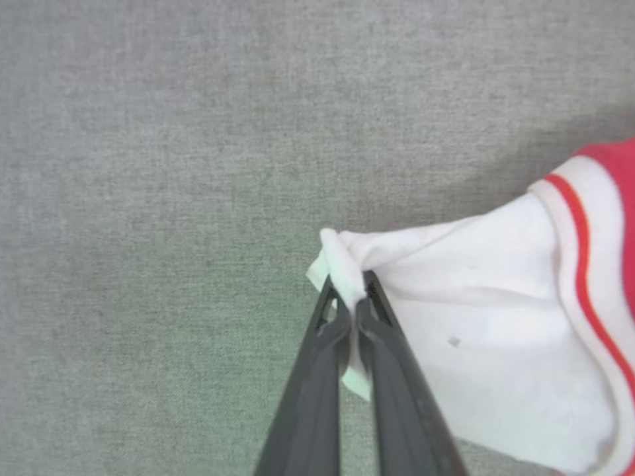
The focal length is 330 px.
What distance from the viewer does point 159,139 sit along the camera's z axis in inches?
4.91

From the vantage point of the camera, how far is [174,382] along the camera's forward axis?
130 mm

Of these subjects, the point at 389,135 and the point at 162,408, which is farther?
the point at 162,408

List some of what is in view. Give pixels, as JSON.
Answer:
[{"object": "white cuff", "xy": [475, 310]}]

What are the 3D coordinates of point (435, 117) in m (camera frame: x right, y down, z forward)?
(0.041, -0.043, 0.109)

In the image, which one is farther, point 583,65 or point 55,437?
point 55,437

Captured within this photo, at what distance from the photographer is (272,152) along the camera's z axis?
0.118 m

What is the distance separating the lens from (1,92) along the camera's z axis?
0.449 ft

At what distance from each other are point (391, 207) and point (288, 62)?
6.4 cm

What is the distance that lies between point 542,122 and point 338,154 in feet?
0.237

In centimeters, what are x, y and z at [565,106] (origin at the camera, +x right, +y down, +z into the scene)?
(8.6, -4.6, 10.2)

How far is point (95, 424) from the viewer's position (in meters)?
0.138

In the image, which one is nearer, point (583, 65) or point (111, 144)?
point (583, 65)

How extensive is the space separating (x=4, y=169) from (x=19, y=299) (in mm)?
52

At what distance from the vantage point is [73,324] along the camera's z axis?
134mm

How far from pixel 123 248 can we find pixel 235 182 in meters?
0.049

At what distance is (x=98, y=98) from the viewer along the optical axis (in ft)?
0.423

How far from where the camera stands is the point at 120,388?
0.439 feet
